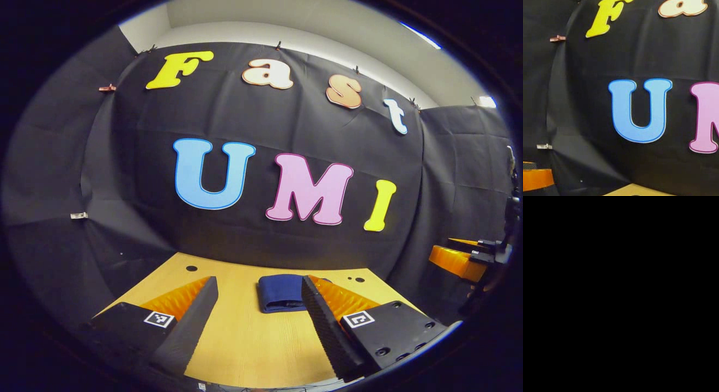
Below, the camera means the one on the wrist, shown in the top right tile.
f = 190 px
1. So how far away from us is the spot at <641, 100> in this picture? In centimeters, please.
89.4
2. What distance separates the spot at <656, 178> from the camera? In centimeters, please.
85.3
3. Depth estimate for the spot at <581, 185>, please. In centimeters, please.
106.6
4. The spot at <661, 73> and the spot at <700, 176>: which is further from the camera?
spot at <661, 73>
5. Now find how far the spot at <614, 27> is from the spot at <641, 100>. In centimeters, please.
49.8
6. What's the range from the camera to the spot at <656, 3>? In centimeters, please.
91.0
